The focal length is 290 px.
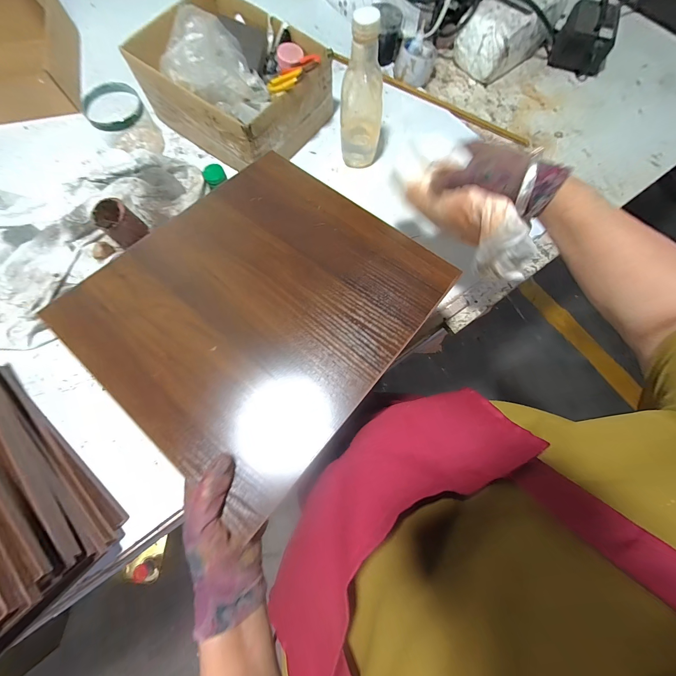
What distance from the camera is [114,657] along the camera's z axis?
1289 millimetres

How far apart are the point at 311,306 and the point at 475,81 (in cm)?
81.2

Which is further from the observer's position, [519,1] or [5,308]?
[519,1]

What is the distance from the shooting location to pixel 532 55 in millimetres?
768

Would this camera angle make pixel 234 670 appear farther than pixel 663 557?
Yes

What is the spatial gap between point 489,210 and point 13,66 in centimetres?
120.9

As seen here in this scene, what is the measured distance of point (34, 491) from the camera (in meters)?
0.365

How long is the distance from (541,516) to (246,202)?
44.4cm

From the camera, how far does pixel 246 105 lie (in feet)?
1.786

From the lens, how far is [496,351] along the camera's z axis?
147.5 cm

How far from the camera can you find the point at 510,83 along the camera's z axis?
0.734 meters

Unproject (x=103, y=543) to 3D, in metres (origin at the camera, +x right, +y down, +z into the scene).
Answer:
(-0.315, 0.275, 0.388)

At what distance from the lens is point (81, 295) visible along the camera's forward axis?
0.340 metres

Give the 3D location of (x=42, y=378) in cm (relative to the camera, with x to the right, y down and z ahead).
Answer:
(-50.8, 6.9, 49.9)

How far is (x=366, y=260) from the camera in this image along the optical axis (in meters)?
0.372

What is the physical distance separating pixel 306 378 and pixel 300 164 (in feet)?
1.706

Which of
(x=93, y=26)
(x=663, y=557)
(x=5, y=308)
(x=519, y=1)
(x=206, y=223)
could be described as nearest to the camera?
(x=663, y=557)

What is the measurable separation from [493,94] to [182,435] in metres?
0.973

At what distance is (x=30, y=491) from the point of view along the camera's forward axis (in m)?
0.361

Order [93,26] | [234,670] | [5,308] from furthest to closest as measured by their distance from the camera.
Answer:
[93,26] > [5,308] > [234,670]

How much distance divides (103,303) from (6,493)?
24.7cm

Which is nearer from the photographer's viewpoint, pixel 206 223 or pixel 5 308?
pixel 206 223

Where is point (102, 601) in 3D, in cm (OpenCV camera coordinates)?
(-105.7, 118.2, 130.0)
